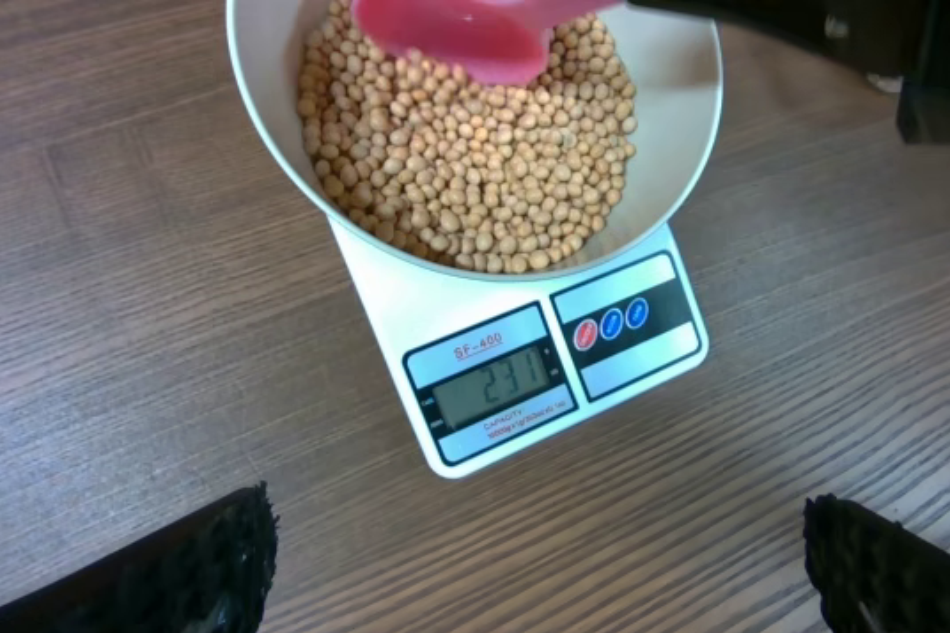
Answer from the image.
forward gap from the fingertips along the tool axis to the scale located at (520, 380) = 15.7 cm
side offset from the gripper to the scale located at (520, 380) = 1.6 cm left
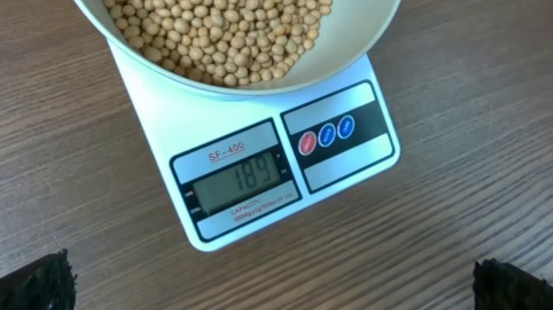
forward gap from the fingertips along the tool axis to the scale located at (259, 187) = 15.4 cm
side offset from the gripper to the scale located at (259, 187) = 1.6 cm left
